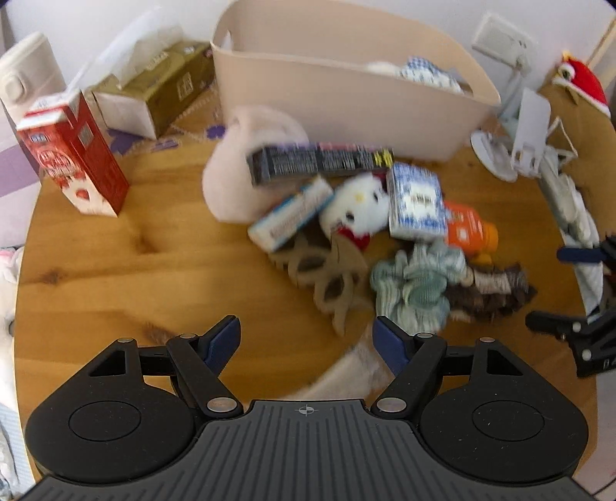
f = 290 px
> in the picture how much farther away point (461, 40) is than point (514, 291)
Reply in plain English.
About 0.123m further away.
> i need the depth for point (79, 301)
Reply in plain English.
I'd estimate 0.199m.
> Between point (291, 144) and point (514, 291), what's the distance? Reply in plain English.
It comes to 0.238m.
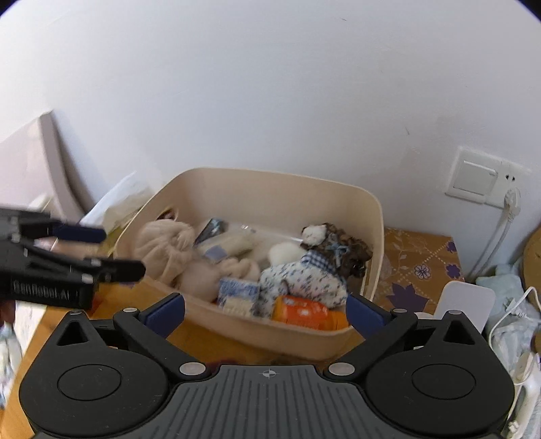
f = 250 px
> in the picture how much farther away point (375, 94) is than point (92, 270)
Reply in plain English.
About 0.123m further away.
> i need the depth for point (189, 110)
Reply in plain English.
I'd estimate 0.330m.
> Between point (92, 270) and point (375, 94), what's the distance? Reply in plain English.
It comes to 0.356m.
